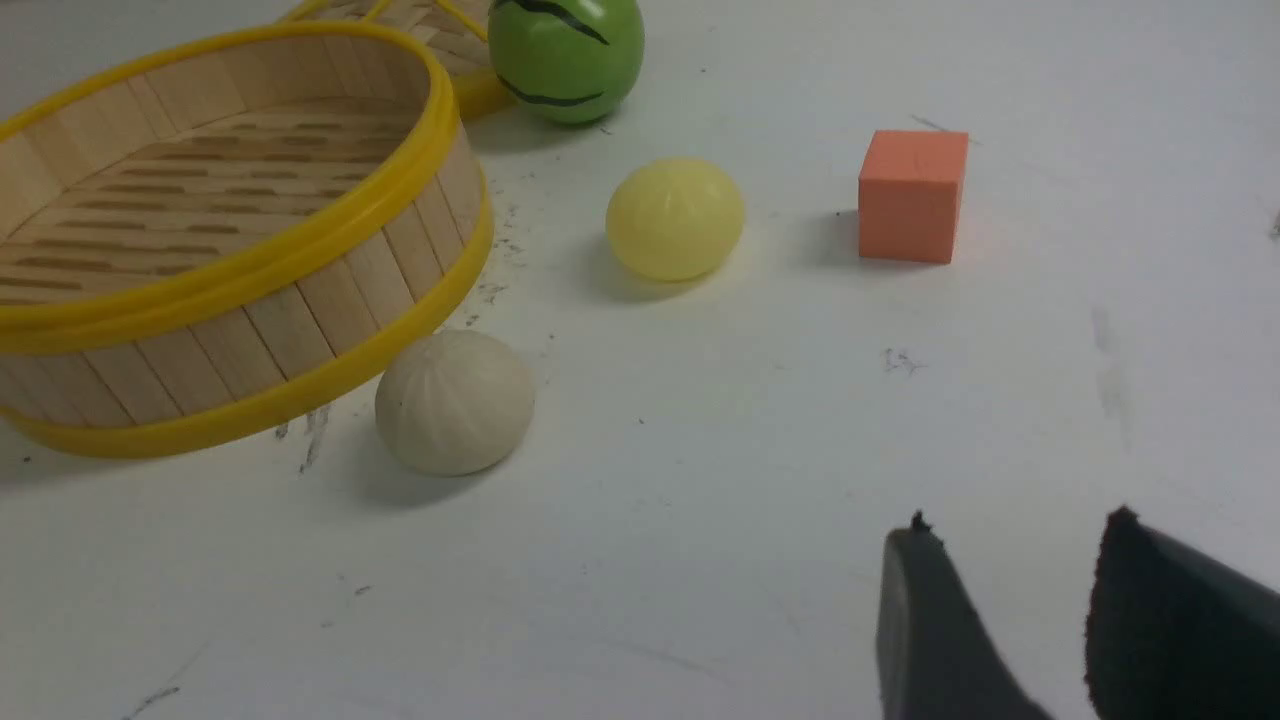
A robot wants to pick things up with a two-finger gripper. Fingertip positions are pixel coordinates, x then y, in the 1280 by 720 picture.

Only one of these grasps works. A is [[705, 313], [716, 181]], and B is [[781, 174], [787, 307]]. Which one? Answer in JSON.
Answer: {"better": "A", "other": "misses"}

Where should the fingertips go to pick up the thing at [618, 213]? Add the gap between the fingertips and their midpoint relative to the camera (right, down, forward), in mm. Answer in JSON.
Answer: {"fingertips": [[602, 304], [752, 187]], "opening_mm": 88, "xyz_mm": [9, -54, 364]}

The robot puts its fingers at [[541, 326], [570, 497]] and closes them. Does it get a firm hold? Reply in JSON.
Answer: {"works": false, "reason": "slips"}

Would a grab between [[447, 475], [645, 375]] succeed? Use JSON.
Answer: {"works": false, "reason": "finger_hits_object"}

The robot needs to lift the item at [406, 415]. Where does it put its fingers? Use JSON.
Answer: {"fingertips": [[361, 472], [561, 376]]}

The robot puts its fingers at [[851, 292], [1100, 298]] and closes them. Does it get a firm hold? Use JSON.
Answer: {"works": false, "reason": "misses"}

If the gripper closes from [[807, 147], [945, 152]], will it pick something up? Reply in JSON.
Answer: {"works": false, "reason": "misses"}

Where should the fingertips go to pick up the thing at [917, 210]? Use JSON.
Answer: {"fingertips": [[837, 213], [993, 222]]}

